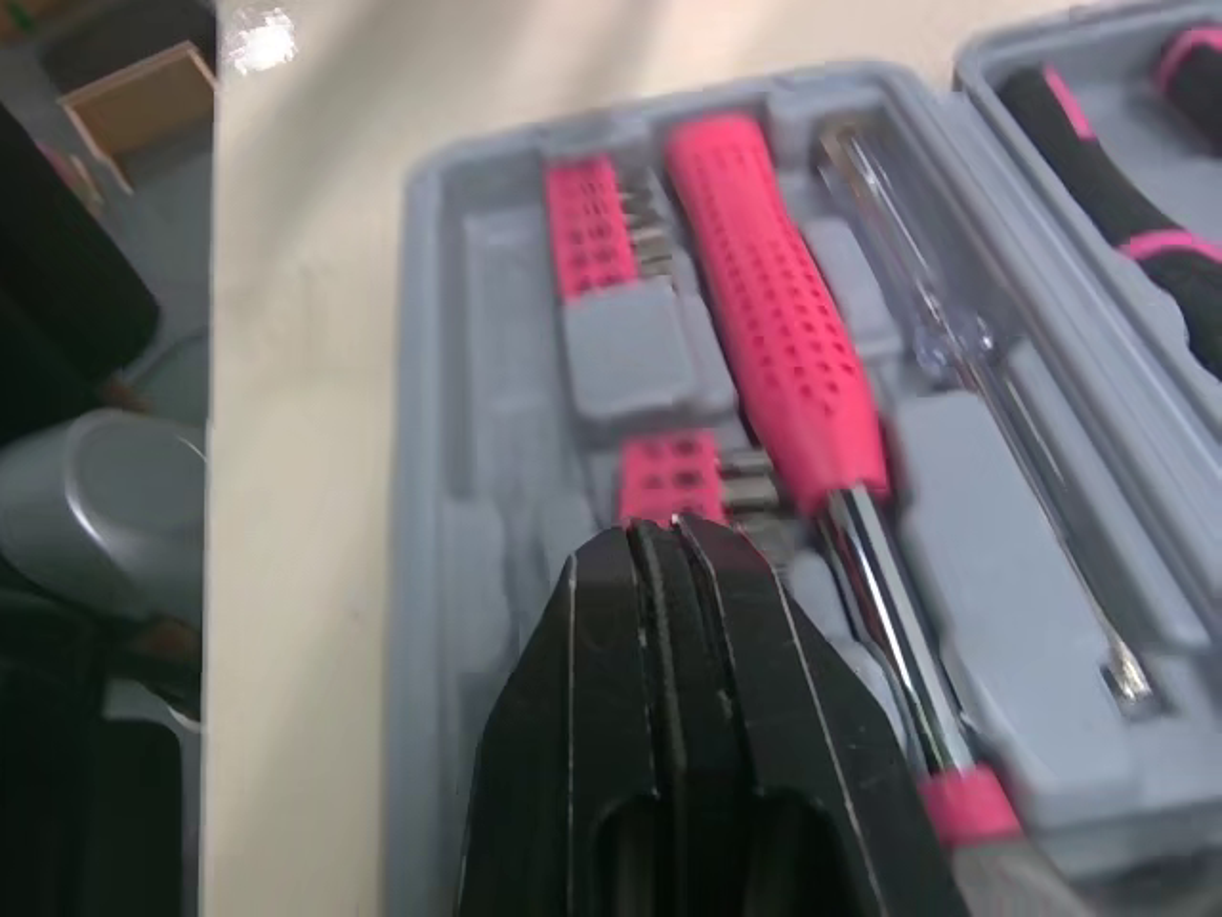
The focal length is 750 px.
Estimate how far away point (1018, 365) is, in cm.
12.9
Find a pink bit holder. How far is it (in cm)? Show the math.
Location: (671, 470)
Opposite edges: (621, 476), (718, 476)
Span in the image = 718 - 621 = 97 px
True span ≈ 1.6 cm
Depth = focal length · true span / span in the image = 750 · 1.6 / 97 = 12.4 cm
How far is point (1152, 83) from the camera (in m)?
0.176
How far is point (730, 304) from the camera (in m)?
0.142
